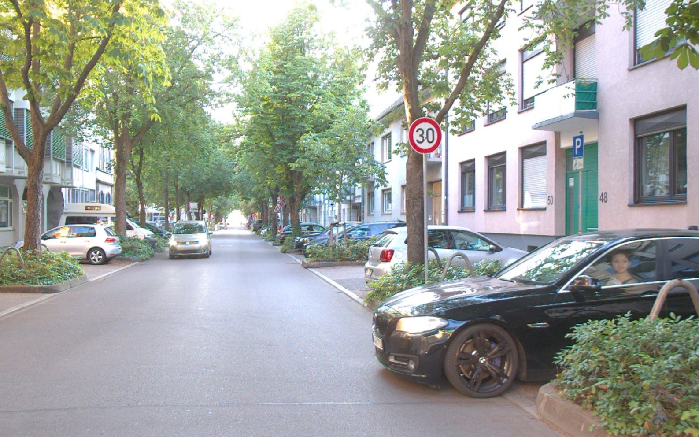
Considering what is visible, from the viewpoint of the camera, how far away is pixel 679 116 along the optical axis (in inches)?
594

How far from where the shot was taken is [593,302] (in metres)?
6.57

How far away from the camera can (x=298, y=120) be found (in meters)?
38.8

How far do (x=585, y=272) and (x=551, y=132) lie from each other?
1496 centimetres

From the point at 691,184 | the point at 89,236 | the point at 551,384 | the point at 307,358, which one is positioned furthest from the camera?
the point at 89,236

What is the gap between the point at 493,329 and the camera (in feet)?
21.4

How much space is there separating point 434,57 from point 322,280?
7501 millimetres

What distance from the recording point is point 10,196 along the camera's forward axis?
3439cm

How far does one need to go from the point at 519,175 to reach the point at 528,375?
1748cm

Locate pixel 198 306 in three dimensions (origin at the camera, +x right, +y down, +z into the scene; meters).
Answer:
(-2.80, 1.55, 13.14)

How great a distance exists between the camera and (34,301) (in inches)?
572

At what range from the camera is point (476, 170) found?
27442mm

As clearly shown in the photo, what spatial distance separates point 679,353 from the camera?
524cm

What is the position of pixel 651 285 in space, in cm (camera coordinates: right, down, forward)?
(281, 60, 670)

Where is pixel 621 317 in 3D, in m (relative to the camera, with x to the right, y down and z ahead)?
(2.10, 0.73, 5.54)

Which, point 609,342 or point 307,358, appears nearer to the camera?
point 609,342

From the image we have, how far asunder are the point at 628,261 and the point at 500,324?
4.89 ft

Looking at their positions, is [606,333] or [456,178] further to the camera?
[456,178]

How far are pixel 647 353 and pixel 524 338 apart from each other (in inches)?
63.7

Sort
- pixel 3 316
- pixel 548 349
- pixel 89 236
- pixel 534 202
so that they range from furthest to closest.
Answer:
pixel 89 236 → pixel 534 202 → pixel 3 316 → pixel 548 349

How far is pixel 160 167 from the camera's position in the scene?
4196 centimetres

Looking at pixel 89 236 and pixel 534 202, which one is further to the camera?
pixel 89 236

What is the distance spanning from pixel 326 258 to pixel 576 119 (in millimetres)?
10992
